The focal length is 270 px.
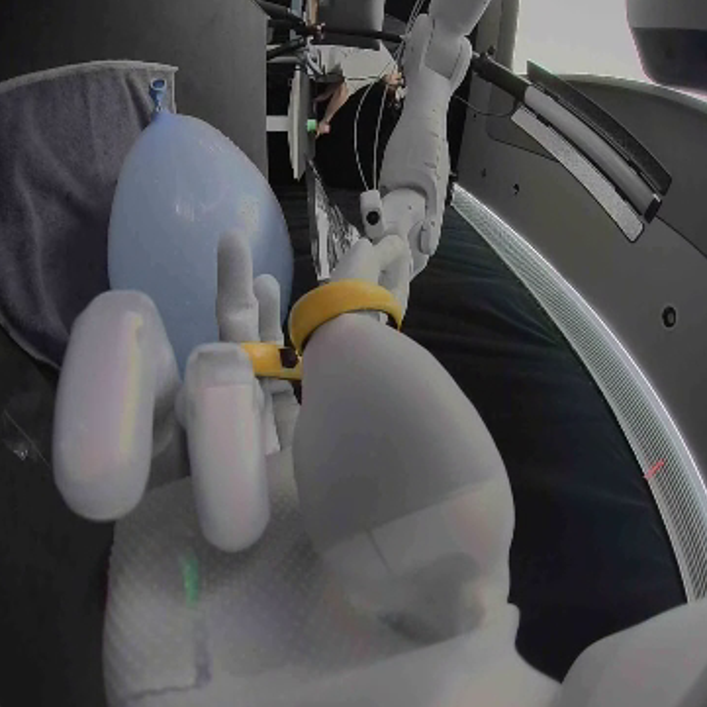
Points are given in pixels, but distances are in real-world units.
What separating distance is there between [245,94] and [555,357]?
1.645 meters

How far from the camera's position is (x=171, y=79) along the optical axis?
0.198 meters

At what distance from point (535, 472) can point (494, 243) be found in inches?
67.31

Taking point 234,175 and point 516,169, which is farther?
point 516,169

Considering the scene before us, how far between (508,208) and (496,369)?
4.574 ft

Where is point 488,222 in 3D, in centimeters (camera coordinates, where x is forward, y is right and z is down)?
(205.5, 121.9, -90.6)

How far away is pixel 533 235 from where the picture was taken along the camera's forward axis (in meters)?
1.597

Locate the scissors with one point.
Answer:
[345, 312]

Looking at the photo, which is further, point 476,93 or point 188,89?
point 476,93

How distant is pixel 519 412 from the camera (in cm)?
96.9

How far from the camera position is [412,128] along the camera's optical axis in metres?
0.353

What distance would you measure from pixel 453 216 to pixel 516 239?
808 millimetres

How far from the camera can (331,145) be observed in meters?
2.388

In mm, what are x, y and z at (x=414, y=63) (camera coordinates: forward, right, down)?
(342, 116, -402)

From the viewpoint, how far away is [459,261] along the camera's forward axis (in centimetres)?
174.6

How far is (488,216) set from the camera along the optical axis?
2057 millimetres

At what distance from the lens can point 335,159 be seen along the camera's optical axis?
97.29 inches

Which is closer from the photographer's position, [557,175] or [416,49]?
[416,49]
